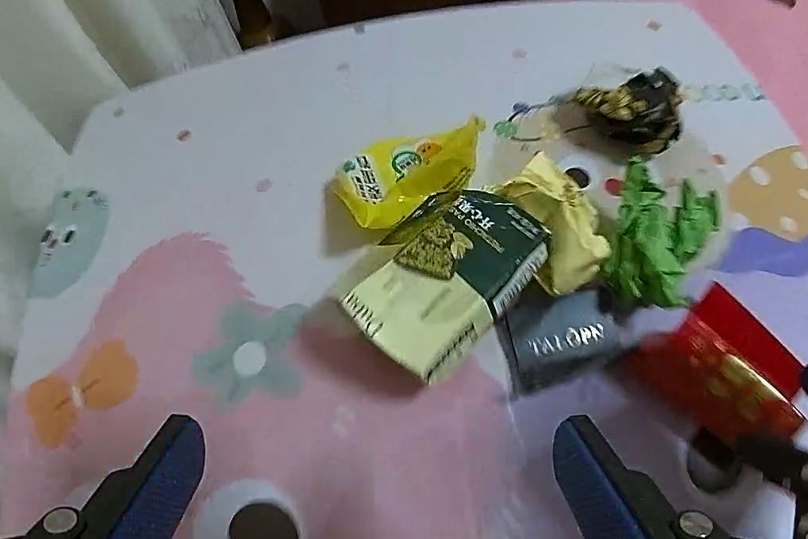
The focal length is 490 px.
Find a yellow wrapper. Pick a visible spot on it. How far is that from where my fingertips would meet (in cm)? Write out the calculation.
Where the fingertips would meet: at (370, 419), depth ≈ 13.1 cm
Yellow wrapper: at (385, 182), depth ≈ 29.5 cm
Forward = object depth − fingertip depth = 29.5 − 13.1 = 16.4 cm
Right of the fingertips ≈ 0.9 cm
Down from the fingertips ≈ -10.2 cm
Total distance = √(forward² + right² + down²) = √(16.4² + 0.9² + (-10.2)²) = 19.3 cm
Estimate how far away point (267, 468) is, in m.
0.248
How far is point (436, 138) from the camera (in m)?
0.311
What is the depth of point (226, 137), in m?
0.373
